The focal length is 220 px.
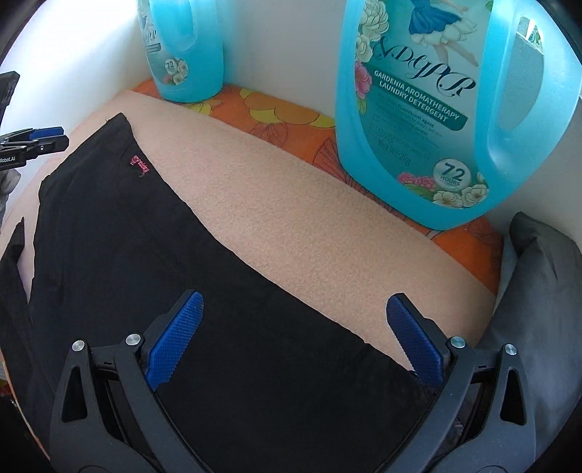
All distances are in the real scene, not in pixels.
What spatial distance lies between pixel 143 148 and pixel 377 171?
248 mm

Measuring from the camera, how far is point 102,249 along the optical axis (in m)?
0.143

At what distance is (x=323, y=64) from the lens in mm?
177

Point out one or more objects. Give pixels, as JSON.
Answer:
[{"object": "dark grey folded garment", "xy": [538, 291]}]

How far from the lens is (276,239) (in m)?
0.155

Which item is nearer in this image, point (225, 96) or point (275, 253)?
point (275, 253)

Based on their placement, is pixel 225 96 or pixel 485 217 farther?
pixel 225 96

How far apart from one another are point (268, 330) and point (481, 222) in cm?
21.6

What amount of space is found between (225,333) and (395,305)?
0.098 meters

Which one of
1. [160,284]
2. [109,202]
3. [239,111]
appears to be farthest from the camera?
[239,111]

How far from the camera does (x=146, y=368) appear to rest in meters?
0.055

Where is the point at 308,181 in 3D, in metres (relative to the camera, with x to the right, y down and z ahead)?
(0.013, -0.041, 0.180)

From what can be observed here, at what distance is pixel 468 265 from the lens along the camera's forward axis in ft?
0.478

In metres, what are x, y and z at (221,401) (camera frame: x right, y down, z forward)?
(-0.042, 0.102, 0.103)

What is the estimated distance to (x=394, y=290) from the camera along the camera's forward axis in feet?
0.453

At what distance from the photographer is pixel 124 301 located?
0.127 m

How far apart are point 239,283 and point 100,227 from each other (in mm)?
145

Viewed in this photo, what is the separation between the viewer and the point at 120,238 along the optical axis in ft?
0.482
